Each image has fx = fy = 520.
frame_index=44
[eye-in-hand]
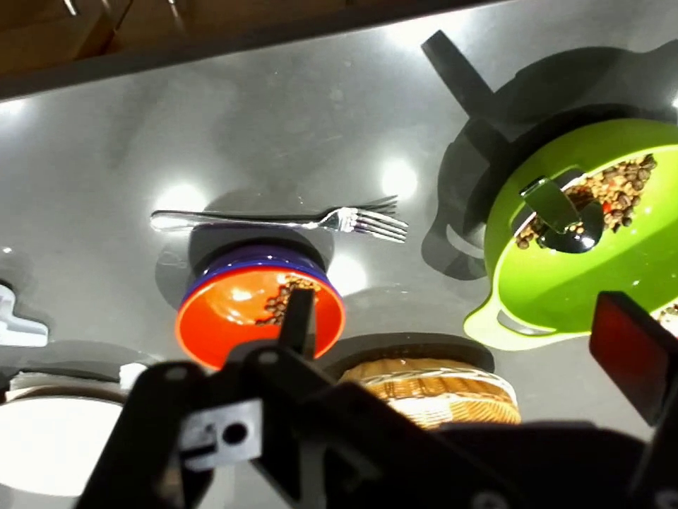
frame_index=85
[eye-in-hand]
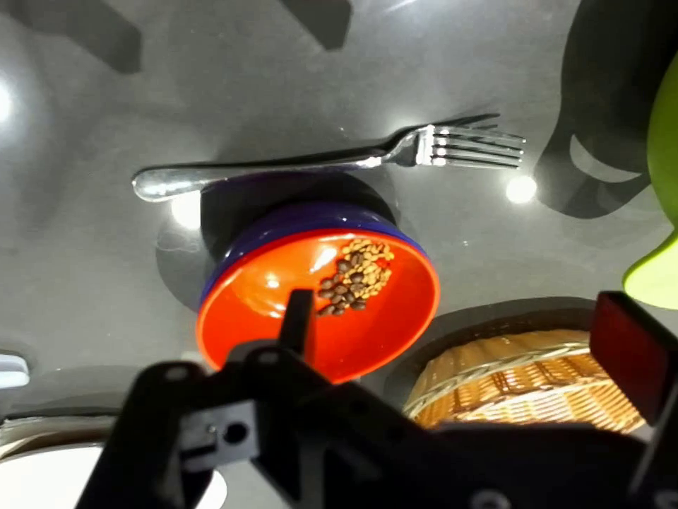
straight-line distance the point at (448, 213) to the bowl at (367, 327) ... 9.2 centimetres
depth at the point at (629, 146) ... 31.3 centimetres
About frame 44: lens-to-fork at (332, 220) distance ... 43.3 centimetres
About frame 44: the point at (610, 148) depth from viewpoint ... 33.0 centimetres
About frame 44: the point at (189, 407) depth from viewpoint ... 9.9 centimetres
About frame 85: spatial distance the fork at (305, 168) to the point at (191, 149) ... 5.9 centimetres
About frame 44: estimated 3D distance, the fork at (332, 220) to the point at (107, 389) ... 30.6 centimetres
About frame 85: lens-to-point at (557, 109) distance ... 28.7 centimetres
